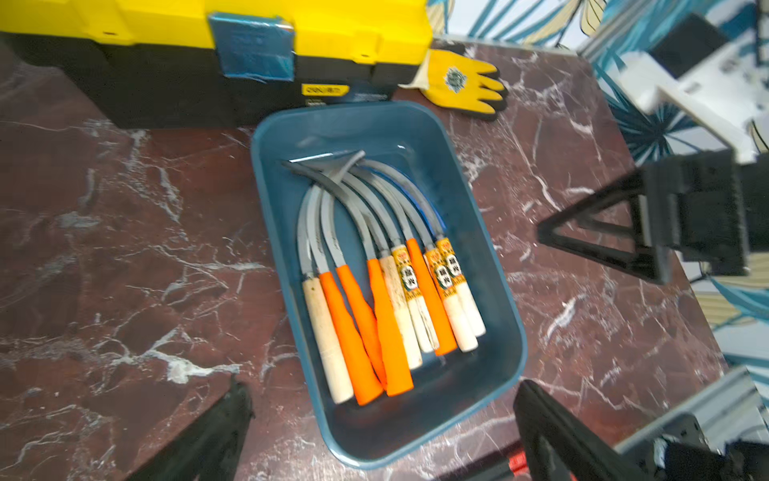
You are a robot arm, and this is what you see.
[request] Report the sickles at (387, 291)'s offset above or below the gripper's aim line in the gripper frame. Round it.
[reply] 12 cm down
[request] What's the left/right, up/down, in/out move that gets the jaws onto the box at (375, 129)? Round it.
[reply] 1 cm to the left; 5 cm up; 34 cm forward
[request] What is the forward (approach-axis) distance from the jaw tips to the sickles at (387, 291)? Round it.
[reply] about 21 cm
